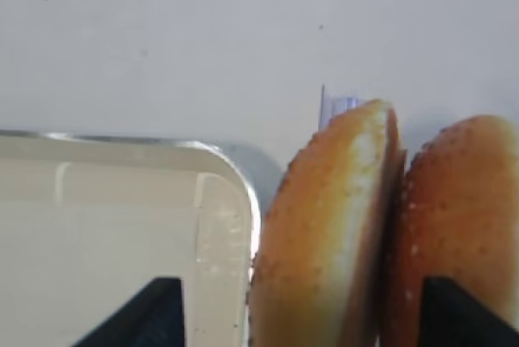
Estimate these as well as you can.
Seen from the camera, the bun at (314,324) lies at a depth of 0.122 m.
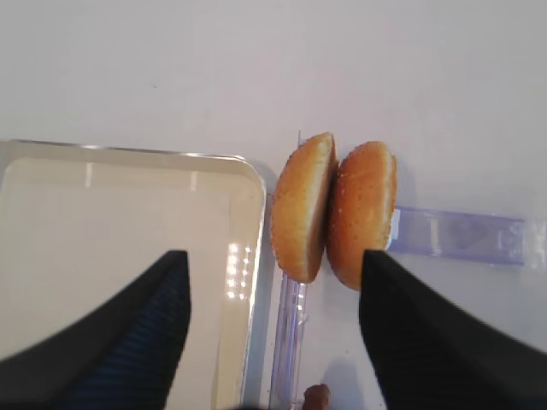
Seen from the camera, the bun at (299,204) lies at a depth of 0.219 m.
